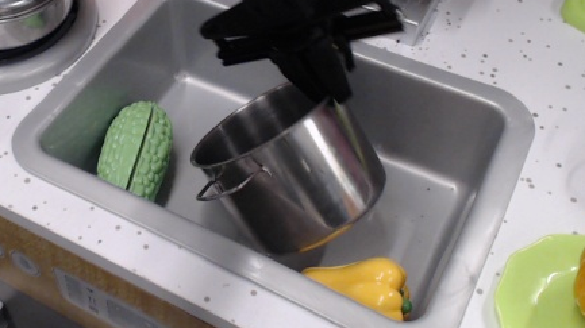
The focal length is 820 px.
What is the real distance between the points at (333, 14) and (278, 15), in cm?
2.6
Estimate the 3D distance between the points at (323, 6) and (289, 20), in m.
0.018
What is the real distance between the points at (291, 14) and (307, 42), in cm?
3.1
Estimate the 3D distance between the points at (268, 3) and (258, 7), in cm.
0.6
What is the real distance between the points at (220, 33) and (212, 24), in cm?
0.7
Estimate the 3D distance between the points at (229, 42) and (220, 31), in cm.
2.0
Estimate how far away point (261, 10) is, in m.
0.394
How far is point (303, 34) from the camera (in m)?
0.416
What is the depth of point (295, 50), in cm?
42.6
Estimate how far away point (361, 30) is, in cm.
40.3
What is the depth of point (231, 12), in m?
0.424
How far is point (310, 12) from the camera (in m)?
0.396
